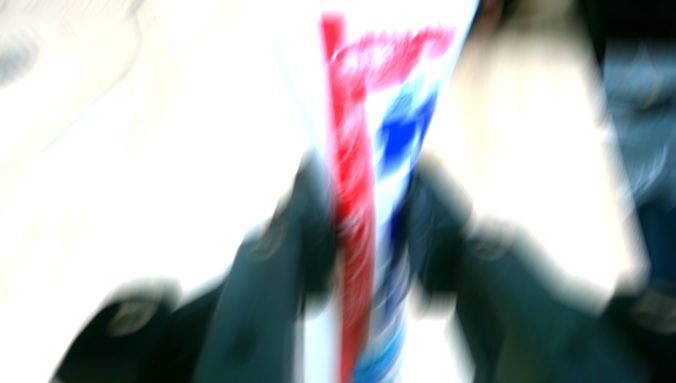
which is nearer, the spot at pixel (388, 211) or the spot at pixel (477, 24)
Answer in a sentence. Of the spot at pixel (388, 211) and the spot at pixel (477, 24), the shallower in depth is the spot at pixel (388, 211).
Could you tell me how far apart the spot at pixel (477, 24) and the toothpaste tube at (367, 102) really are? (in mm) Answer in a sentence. The toothpaste tube at (367, 102) lies at a distance from the spot at pixel (477, 24) of about 318 mm.
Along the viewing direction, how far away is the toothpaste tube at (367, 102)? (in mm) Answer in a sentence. The depth at the toothpaste tube at (367, 102) is 79 mm.
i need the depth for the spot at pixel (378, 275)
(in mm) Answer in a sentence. The picture puts the spot at pixel (378, 275) at a depth of 98 mm.
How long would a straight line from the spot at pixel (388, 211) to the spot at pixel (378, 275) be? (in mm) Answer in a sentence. Measured point to point, the spot at pixel (388, 211) and the spot at pixel (378, 275) are 20 mm apart.
